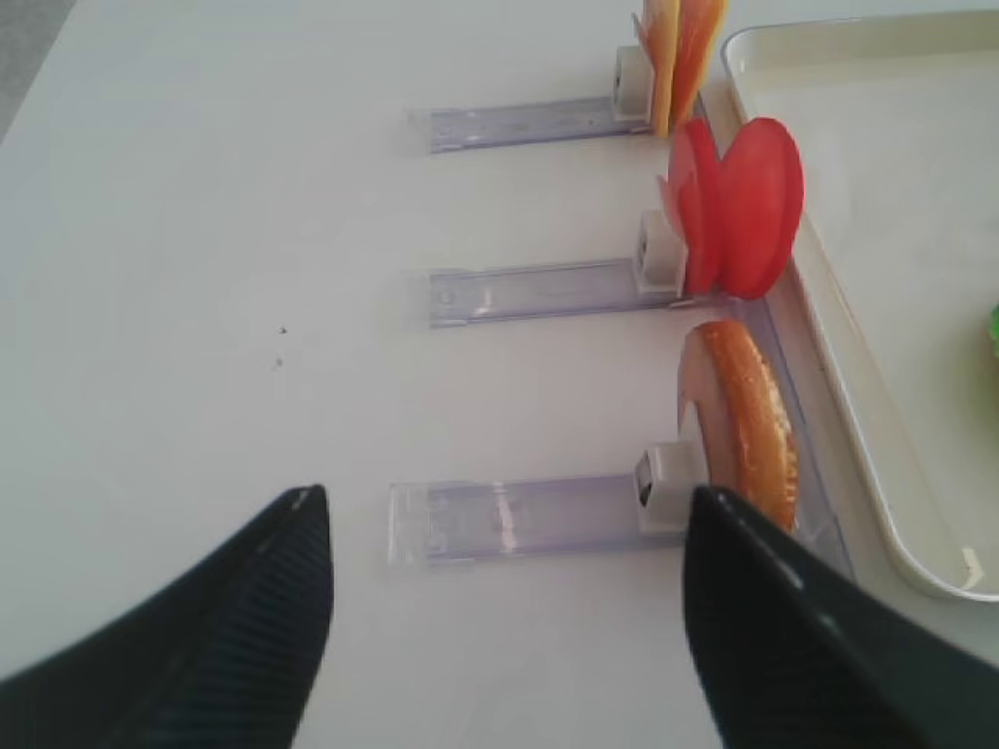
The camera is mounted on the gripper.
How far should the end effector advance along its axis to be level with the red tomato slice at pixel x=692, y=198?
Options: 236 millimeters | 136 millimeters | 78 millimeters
236 millimeters

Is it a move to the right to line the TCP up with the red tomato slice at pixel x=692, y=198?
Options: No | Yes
Yes

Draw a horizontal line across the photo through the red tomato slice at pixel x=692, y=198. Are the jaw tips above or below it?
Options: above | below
below

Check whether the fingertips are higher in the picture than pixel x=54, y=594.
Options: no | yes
yes

